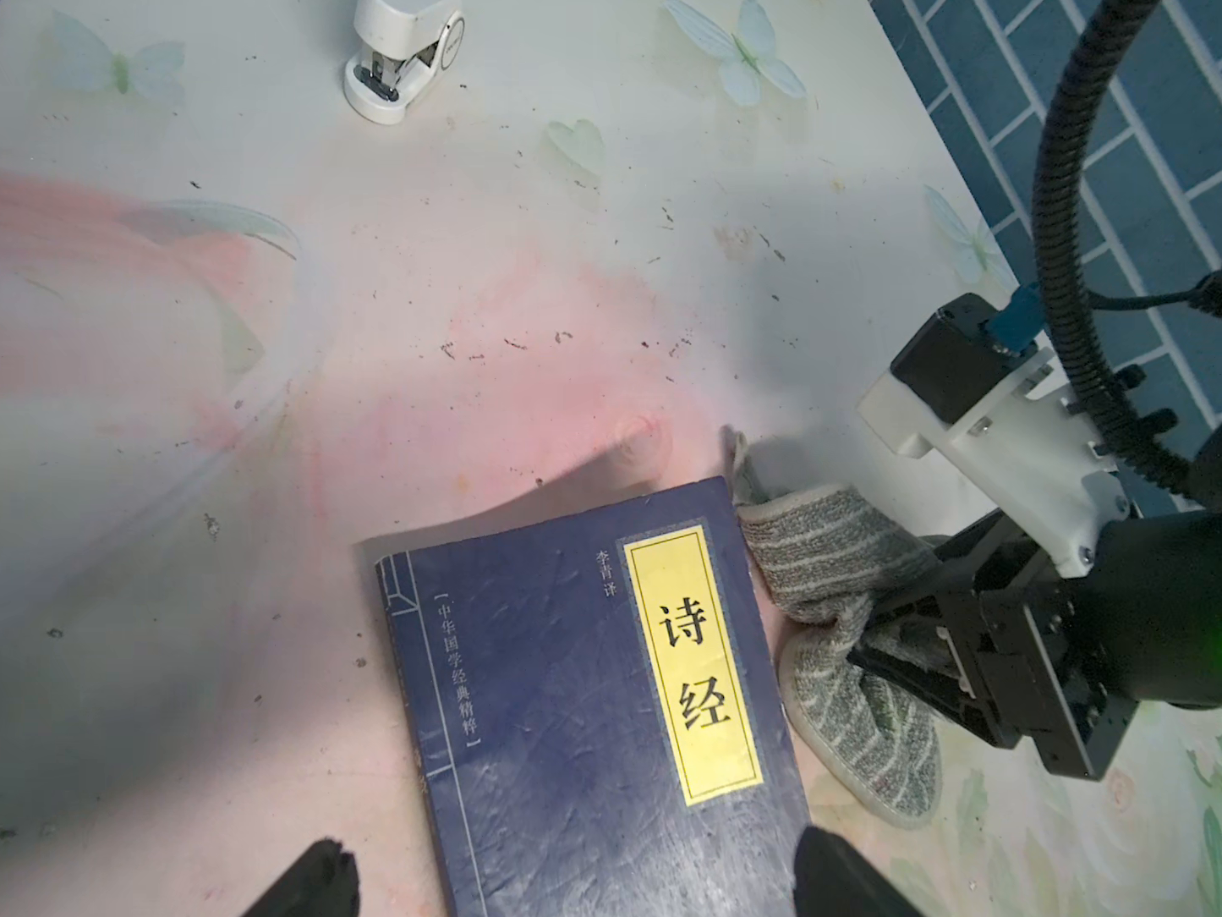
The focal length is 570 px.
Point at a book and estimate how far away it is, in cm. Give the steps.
Location: (606, 762)
Endpoints: (428, 805), (787, 728)
Span in pixels = √((787 − 428)² + (805 − 728)²) = 367 px
Actual span ≈ 12.8 cm
Depth = focal length × actual span / span in pixels = 570 × 12.8 / 367 = 19.9 cm
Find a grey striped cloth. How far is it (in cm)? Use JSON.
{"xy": [832, 554], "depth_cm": 24.6}
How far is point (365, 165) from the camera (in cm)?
23.4
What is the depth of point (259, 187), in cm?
21.3
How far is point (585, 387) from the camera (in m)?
0.253
